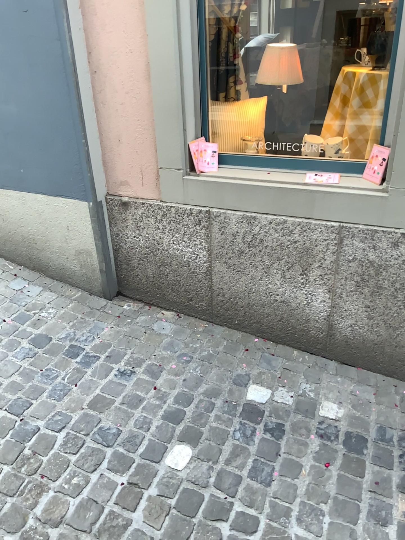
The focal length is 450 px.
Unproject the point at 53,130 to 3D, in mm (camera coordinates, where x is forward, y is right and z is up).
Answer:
(2277, -757, 678)

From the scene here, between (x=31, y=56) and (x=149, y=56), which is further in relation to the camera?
(x=31, y=56)

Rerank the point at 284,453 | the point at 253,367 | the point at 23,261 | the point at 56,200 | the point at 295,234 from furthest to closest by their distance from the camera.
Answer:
the point at 23,261 → the point at 56,200 → the point at 253,367 → the point at 295,234 → the point at 284,453

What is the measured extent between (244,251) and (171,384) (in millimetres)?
728

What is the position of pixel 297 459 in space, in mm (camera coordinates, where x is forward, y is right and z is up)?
(1748, 374, -765)

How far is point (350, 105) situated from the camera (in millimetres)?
2176

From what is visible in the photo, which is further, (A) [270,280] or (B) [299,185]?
(A) [270,280]

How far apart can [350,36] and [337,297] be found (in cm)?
196

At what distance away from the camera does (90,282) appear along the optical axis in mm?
2648

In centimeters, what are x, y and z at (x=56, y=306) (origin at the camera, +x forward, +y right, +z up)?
(253, -82, -24)

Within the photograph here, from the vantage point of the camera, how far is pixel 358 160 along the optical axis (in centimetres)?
202

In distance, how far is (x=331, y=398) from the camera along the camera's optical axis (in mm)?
2025

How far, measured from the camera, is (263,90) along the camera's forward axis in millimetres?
2365

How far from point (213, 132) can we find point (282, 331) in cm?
107

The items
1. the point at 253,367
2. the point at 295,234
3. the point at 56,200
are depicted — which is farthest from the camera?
the point at 56,200

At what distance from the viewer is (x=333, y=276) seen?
207 centimetres

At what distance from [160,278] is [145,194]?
1.58 ft

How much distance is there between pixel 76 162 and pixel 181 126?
608mm

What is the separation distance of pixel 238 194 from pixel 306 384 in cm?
95

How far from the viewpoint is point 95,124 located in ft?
7.31

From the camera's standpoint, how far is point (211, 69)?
7.42ft

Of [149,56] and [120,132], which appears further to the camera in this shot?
[120,132]

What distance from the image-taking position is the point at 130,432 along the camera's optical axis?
1829mm
